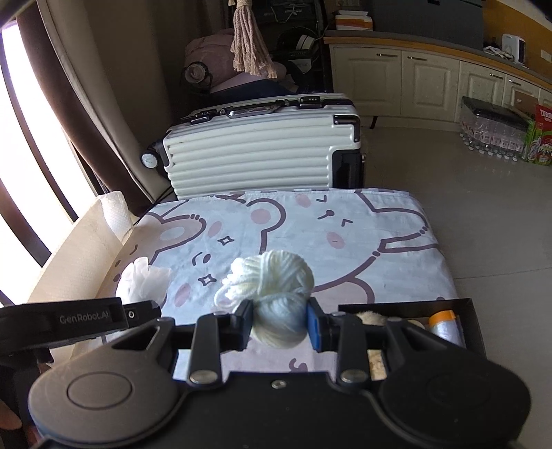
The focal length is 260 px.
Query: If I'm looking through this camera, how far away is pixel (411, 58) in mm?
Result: 930 mm.
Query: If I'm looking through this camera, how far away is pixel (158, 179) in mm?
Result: 660 mm.
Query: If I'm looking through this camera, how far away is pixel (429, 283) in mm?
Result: 384 mm.
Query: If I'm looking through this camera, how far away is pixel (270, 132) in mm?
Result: 515 mm.
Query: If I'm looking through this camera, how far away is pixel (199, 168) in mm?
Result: 592 mm.
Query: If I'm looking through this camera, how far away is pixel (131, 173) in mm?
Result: 581 mm.
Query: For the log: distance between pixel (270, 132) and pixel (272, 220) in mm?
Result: 191 mm.
